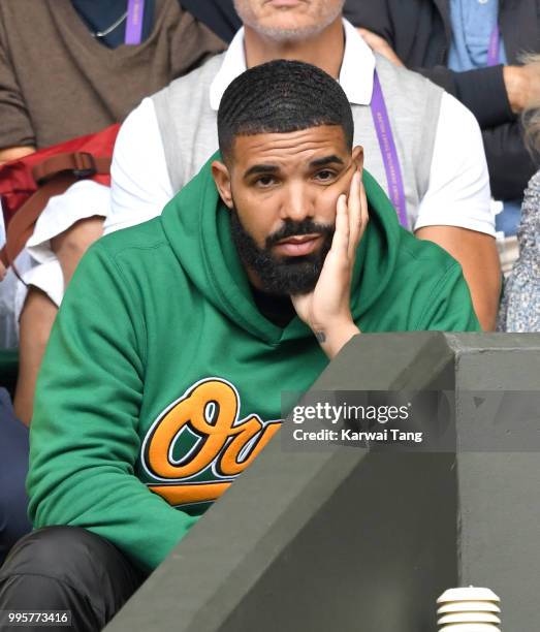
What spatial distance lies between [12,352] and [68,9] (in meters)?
1.52

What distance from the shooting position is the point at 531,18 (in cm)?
1121

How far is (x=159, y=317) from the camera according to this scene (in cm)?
749

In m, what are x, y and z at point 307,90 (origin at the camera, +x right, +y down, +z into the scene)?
(0.09, -0.52, 7.74)

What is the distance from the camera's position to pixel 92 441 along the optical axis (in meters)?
6.98

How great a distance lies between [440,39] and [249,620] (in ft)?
21.0

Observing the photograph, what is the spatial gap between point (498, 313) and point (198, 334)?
194cm

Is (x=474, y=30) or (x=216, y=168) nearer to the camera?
(x=216, y=168)

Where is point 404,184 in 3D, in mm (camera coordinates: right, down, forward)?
(381, -374, 9531)

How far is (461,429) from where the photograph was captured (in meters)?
6.23

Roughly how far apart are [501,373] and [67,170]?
155 inches

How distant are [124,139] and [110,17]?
1513mm

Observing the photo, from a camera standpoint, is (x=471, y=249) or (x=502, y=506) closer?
(x=502, y=506)

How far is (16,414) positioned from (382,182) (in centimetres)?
122

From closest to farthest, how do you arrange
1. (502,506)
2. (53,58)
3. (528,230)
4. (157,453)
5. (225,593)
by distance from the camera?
(225,593) → (502,506) → (157,453) → (528,230) → (53,58)

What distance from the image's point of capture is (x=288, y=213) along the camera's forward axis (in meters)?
7.54

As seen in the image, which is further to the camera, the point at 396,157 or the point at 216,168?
the point at 396,157

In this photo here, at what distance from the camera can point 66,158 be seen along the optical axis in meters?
9.87

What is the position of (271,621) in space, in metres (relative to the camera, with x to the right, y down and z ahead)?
(0.00, 0.48, 5.25)

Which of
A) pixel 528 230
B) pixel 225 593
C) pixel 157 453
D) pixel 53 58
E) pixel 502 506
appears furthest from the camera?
pixel 53 58

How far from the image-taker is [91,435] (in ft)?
23.0

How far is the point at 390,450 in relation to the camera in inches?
230

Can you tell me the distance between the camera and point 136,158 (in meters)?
9.59
